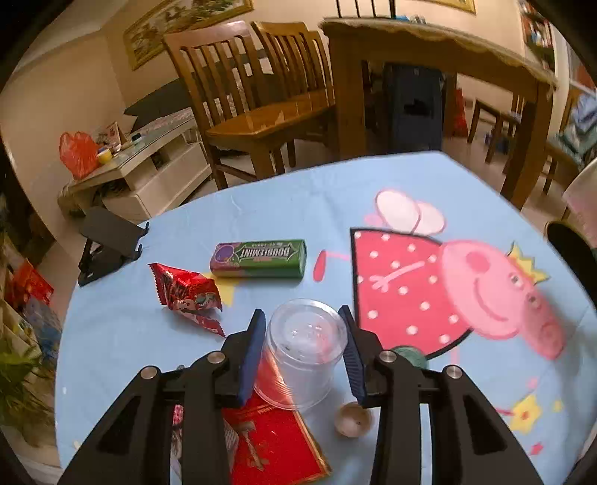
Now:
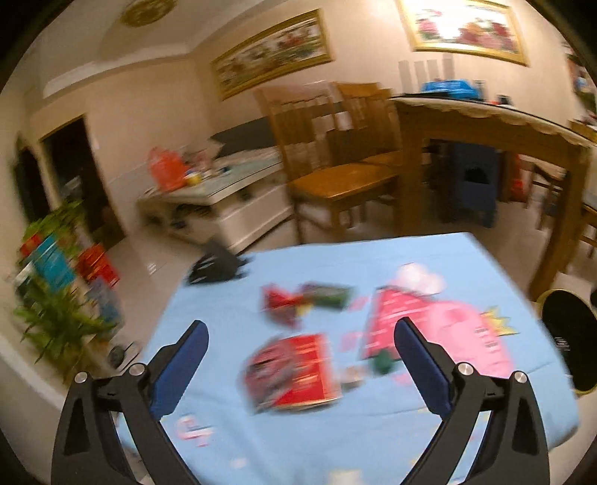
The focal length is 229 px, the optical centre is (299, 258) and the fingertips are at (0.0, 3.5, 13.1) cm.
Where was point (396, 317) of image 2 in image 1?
[397, 279]
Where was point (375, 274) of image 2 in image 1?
[339, 211]
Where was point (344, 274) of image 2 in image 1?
[290, 218]
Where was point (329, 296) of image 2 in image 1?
[272, 260]
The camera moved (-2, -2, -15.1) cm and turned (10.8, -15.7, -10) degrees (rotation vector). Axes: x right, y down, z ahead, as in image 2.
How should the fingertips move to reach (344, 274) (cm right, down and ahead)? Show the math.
In image 1: (290, 218)
Lens distortion: too large to triangulate
Depth ≈ 38.5 cm
Right of the camera ≈ 7.7 cm
Down from the camera ≈ 2.8 cm
Offset = (right, down, depth) − fingertips = (7.7, 2.8, 38.5) − (0.0, 3.5, 13.1) = (7.7, -0.7, 25.4) cm
Would closing now pinch that exact spot? no
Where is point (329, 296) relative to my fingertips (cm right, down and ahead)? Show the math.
In image 1: (272, 260)
Lens distortion: small
Corrected for the turn = (272, 260) rotated by (-10.8, 15.7, 10) degrees = (331, 305)
Disparity in y = 305 − 296 = 9 px, too small to triangulate
Depth ≈ 33.1 cm
Right of the camera = (x − centre x) × depth / focal length = (329 − 299) × 33.1 / 229 = 4.3 cm
Down from the camera = (y − centre y) × depth / focal length = (296 − 258) × 33.1 / 229 = 5.5 cm
Offset = (right, down, depth) − fingertips = (4.3, 5.5, 33.1) − (0.0, 3.5, 13.1) = (4.3, 2.0, 20.0) cm
Would closing now pinch that exact spot? no
